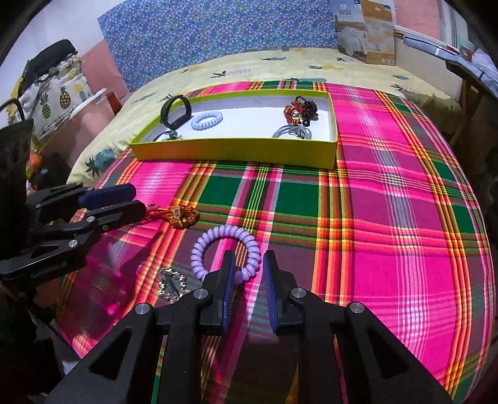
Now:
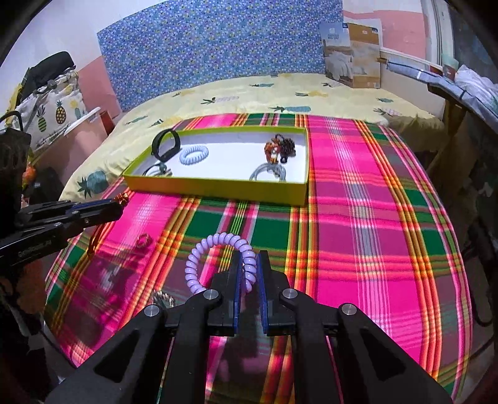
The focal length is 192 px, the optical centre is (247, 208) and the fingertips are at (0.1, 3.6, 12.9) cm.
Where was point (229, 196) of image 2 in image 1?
[248, 159]
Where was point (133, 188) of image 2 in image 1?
[141, 158]
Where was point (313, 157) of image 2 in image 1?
[337, 122]
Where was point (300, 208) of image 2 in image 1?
[329, 172]
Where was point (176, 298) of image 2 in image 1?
[188, 276]
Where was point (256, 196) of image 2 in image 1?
[279, 158]
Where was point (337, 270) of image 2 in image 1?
[374, 242]
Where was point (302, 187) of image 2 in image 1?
[332, 146]
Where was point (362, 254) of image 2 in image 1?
[398, 225]
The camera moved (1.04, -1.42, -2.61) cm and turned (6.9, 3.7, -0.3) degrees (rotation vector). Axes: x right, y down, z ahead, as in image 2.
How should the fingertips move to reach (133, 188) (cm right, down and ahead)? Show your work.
Same point in image 1: (141, 158)
Lens distortion: too large to triangulate
Estimated depth: about 27.6 cm
Right of the camera: about -18.8 cm
Down from the camera: about -3.3 cm
From the fingertips = (right, down, depth) - fingertips = (-18.8, -3.3, 27.6) - (0.1, 3.6, 12.9) = (-18.9, -6.9, 14.7) cm
Would the fingertips close on that exact spot? no
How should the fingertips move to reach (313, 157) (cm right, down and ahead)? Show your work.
Same point in image 1: (337, 122)
Lens distortion: too large to triangulate
Estimated depth: about 28.1 cm
Right of the camera: about 10.3 cm
Down from the camera: about -8.0 cm
From the fingertips = (right, down, depth) - fingertips = (10.3, -8.0, 28.1) - (0.1, 3.6, 12.9) = (10.2, -11.6, 15.2) cm
Would the fingertips close on that exact spot? no
